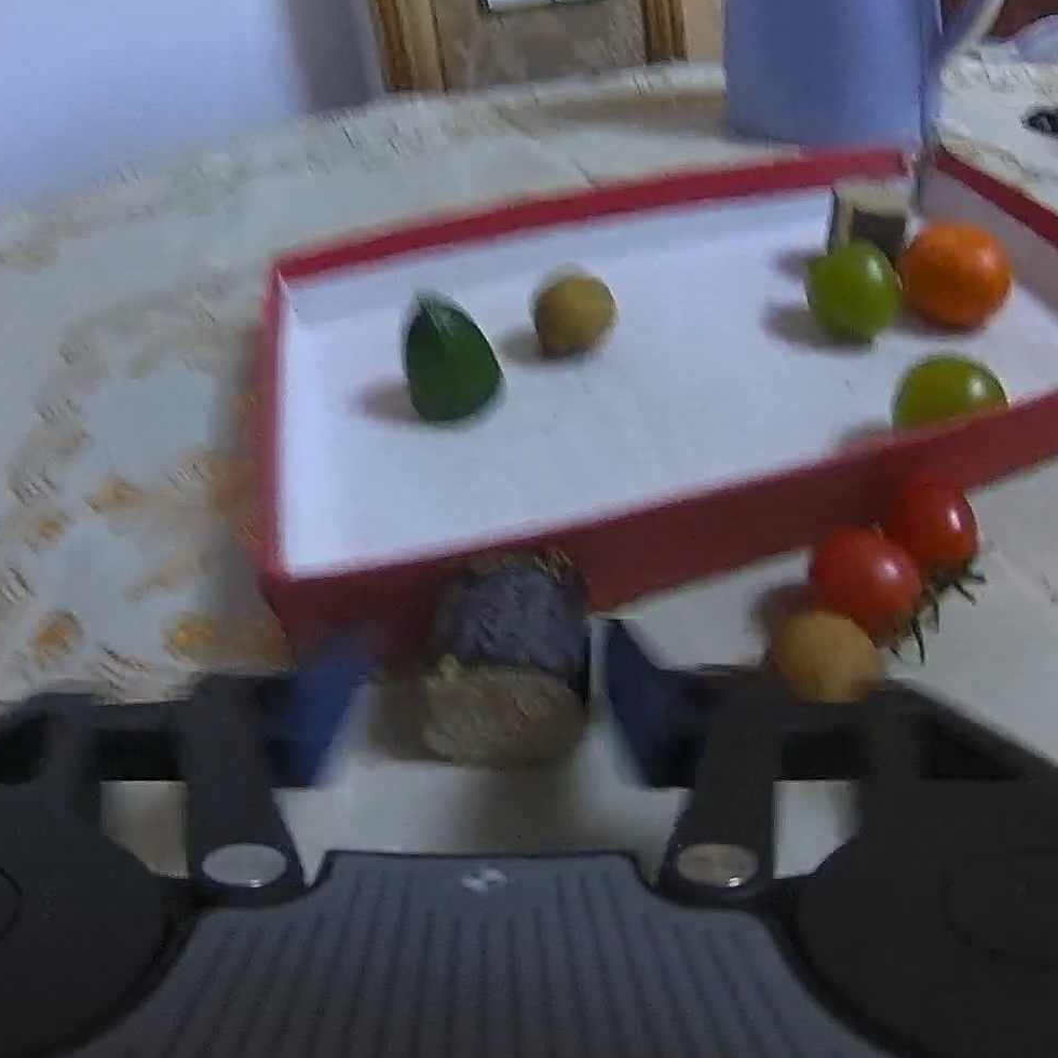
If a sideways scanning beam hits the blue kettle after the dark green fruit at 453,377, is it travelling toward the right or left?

Right.

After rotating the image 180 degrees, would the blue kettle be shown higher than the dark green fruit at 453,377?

No.

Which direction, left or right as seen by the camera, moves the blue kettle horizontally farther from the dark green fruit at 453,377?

Right.

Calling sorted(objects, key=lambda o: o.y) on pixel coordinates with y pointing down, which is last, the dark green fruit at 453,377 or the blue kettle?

The dark green fruit.

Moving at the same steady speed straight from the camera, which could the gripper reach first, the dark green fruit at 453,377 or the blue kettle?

The dark green fruit.

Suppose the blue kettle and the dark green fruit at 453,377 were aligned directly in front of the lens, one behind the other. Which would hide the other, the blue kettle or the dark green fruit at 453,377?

The dark green fruit.

